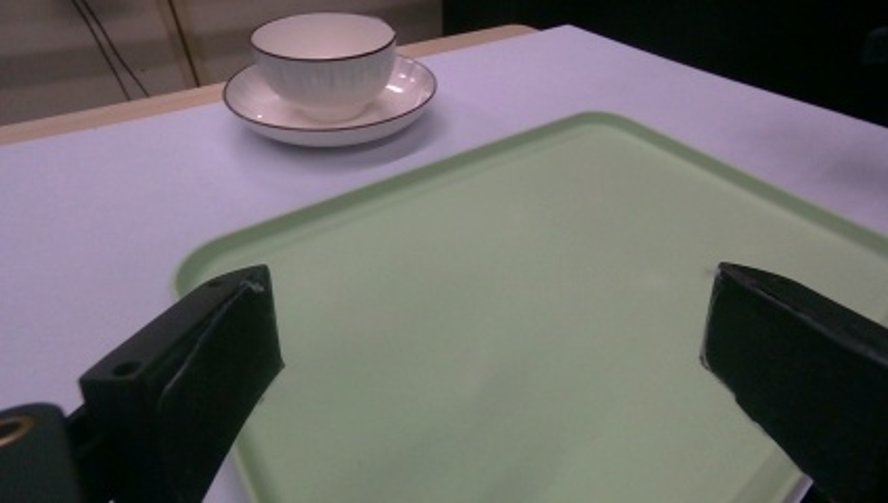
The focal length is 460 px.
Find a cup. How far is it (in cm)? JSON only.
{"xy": [338, 38], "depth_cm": 40.9}
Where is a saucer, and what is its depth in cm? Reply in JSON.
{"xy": [275, 112], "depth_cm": 40.5}
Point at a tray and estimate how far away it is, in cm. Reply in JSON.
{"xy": [495, 283], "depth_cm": 26.3}
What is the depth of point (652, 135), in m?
0.391
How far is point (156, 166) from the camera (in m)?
0.346
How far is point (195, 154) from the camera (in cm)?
36.2
